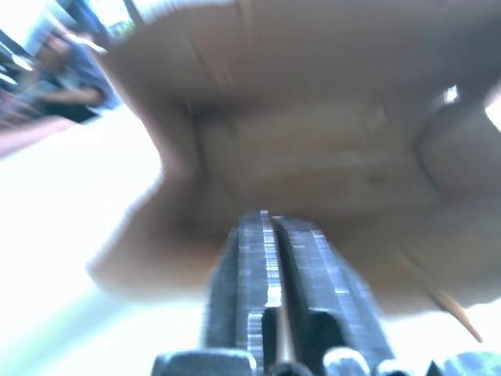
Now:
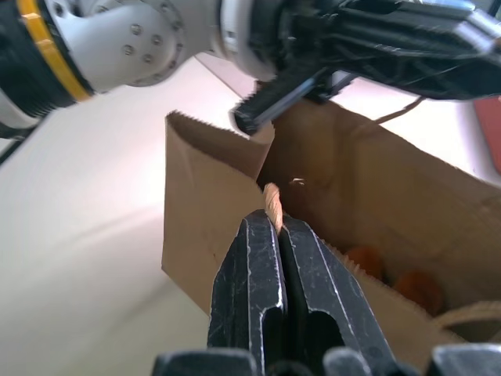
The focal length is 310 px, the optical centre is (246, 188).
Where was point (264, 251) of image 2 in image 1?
on the gripper
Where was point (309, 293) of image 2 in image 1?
on the gripper
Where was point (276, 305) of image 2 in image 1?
on the gripper
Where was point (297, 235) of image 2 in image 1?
on the gripper
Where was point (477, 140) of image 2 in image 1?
out of view
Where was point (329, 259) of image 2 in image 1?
on the gripper
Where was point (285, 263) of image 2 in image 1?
on the gripper
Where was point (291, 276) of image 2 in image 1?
on the gripper
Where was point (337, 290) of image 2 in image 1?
on the gripper
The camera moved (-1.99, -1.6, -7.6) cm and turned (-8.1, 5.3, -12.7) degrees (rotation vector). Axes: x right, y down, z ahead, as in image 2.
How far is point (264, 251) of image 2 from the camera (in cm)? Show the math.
In image 1: it moves with the camera, so can't triangulate
Estimated depth ≈ 6.9 cm
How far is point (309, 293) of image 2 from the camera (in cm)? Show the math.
In image 1: it moves with the camera, so can't triangulate
Estimated depth ≈ 6.0 cm
